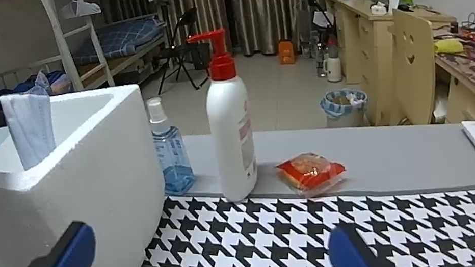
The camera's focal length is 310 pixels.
to bring the mask to the red packet, closer to camera or farther from camera? Answer: farther
Starting from the mask, which way in the image do you go to reach the box at pixel (68, 199): up or down? Answer: down
depth relative to the camera, the mask vs the blue spray bottle at pixel (173, 154): farther or closer? Answer: closer
Considering only the vertical axis of the image, is the white pump bottle at pixel (231, 138) down or up from the box at pixel (68, 199)? Answer: up
